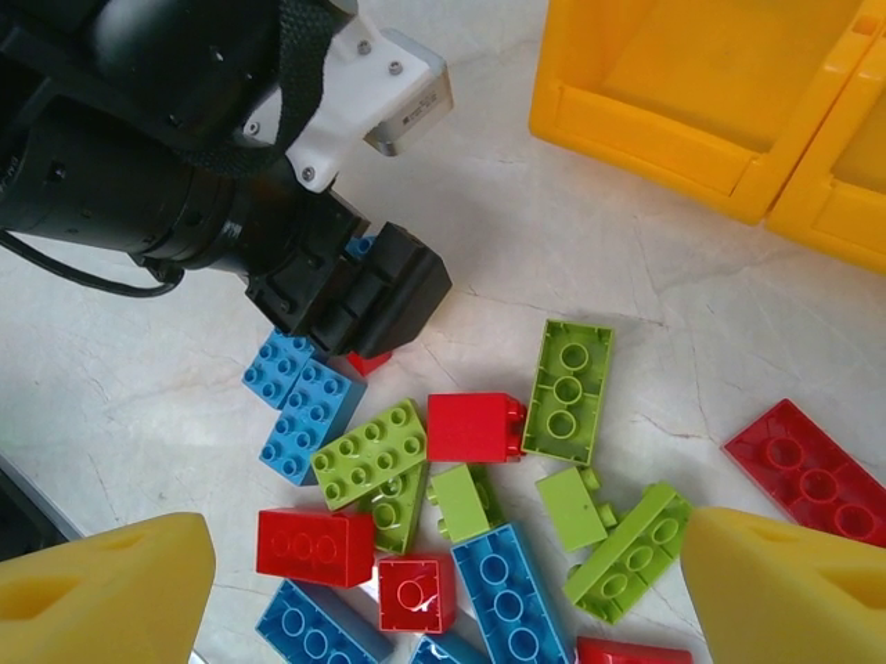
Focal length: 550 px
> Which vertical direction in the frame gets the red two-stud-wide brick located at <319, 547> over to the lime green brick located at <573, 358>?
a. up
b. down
a. up
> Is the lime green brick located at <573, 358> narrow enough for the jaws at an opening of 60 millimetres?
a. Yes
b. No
a. Yes
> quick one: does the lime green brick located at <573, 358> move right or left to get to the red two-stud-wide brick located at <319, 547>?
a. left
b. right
a. left
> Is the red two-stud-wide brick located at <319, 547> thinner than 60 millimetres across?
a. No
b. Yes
b. Yes
